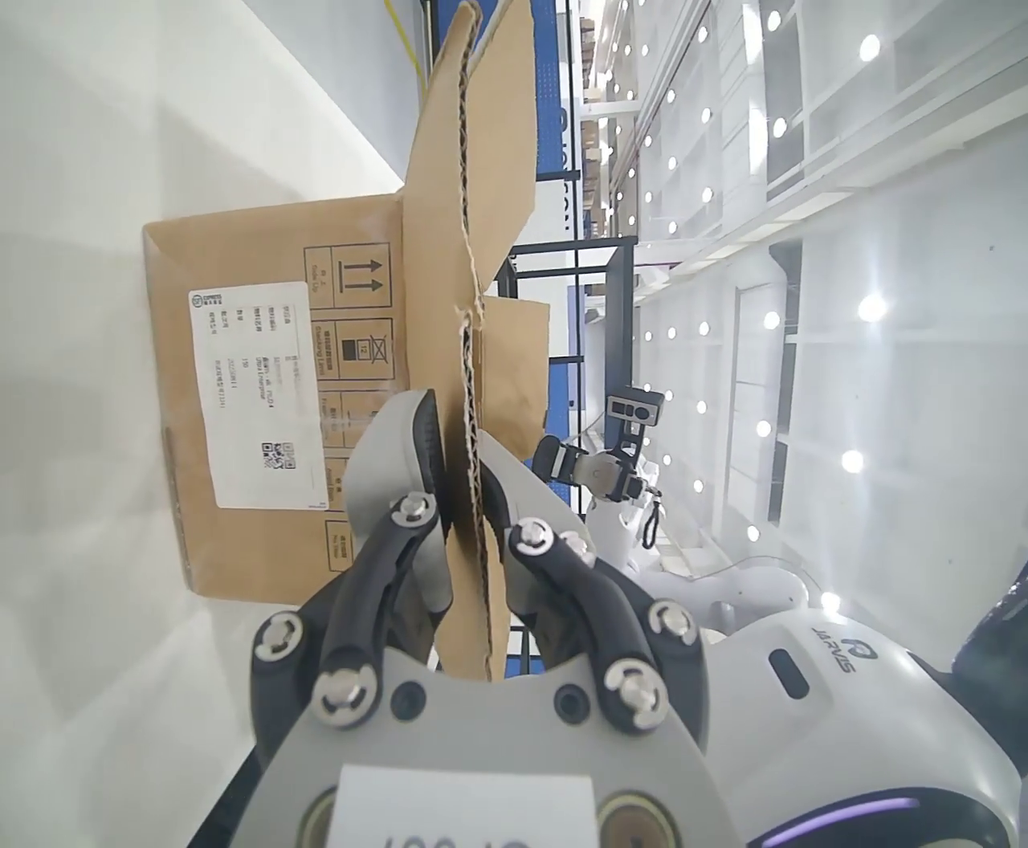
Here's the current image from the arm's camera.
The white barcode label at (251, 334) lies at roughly 20 centimeters from the camera.
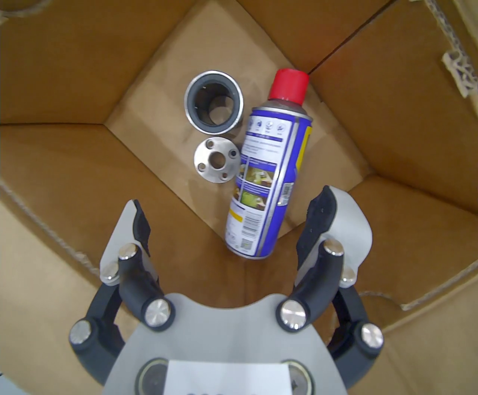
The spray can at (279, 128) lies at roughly 16 centimeters from the camera.
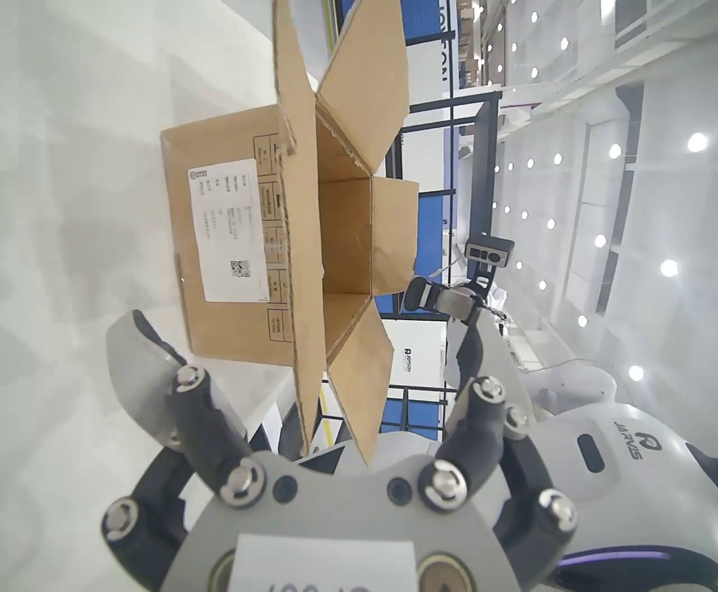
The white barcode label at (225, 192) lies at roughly 24 centimeters from the camera.
